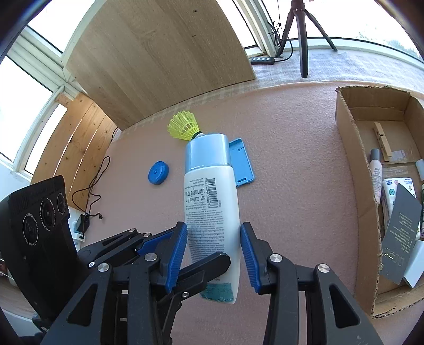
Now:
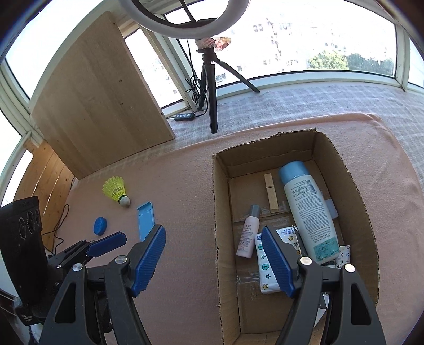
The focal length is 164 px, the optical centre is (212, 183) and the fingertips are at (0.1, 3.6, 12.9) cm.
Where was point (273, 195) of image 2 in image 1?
[386, 143]
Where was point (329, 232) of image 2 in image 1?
out of view
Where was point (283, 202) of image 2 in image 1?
[396, 152]
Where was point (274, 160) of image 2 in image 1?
[378, 112]
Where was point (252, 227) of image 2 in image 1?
[380, 171]
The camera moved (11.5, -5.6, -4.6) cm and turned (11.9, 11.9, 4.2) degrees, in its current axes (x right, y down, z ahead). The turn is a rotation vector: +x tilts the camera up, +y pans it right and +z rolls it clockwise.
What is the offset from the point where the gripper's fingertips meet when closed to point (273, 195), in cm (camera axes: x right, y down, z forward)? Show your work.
Same point in image 1: (386, 143)
Lens distortion: too large to triangulate
Estimated depth ≈ 21.7 cm
Right of the camera ≈ 8.5 cm
Down from the camera ≈ 1.6 cm
Offset = (right, down, depth) - fingertips = (8.5, 1.6, 21.7) - (0.1, 3.6, 12.9) = (8.4, -2.0, 8.8) cm
Between the fingers? no
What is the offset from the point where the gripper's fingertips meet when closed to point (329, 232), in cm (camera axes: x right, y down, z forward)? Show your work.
Same point in image 1: out of view, so can't triangulate
Estimated depth ≈ 14.6 cm
Right of the camera ≈ 13.3 cm
Down from the camera ≈ 5.6 cm
Offset = (right, down, depth) - fingertips = (13.3, 5.6, 14.6) - (0.1, 3.6, 12.9) = (13.2, 2.0, 1.7) cm
Between the fingers? no
